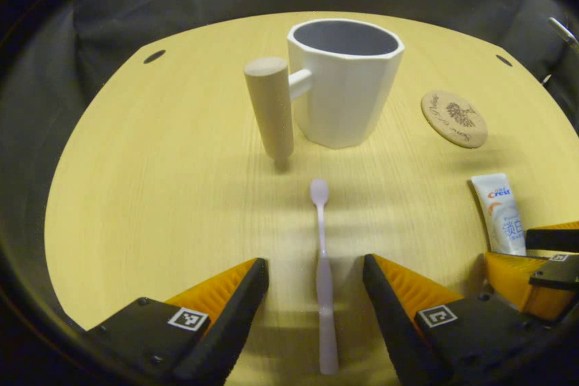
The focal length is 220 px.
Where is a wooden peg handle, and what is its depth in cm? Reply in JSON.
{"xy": [272, 107], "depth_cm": 12.1}
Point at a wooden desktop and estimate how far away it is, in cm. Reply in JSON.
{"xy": [158, 181], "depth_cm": 19.7}
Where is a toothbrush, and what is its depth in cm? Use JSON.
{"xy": [322, 264], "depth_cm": 15.1}
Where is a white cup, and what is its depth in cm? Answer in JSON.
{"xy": [347, 82], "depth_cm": 13.0}
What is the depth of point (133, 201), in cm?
18.6
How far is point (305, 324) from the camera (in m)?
0.131
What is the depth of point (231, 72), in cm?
28.3
